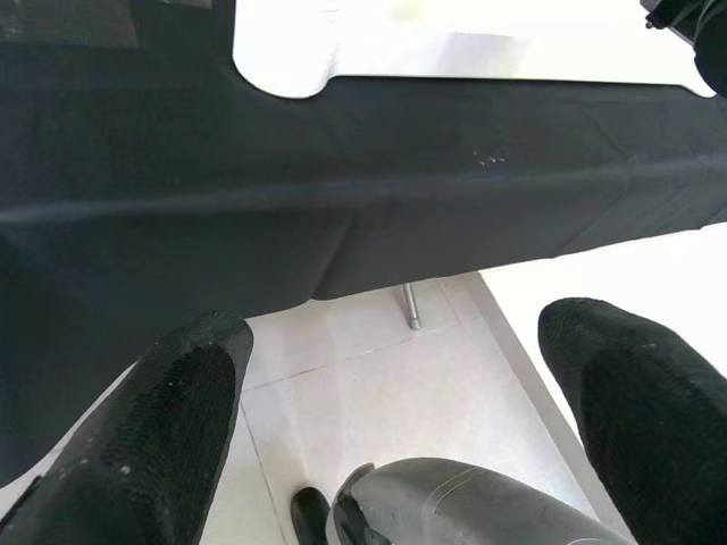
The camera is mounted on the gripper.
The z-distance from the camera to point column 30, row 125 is 19.9 centimeters.
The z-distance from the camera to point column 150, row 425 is 6.3 centimeters.
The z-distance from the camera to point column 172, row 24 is 25.8 centimeters.
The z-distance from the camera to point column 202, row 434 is 7.0 centimeters.
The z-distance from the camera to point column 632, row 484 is 7.2 centimeters.
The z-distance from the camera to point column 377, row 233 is 27.3 centimeters.
